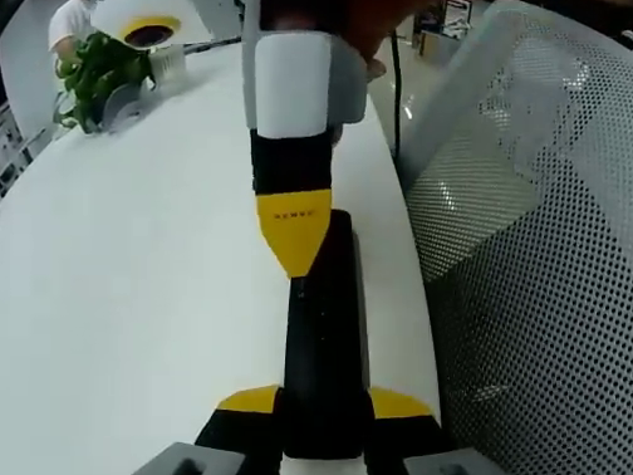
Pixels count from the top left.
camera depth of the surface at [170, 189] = 23.8 centimetres.
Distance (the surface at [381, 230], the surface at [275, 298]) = 8.9 centimetres.
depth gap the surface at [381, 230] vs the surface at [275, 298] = 3.2 centimetres.
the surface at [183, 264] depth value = 17.6 centimetres.
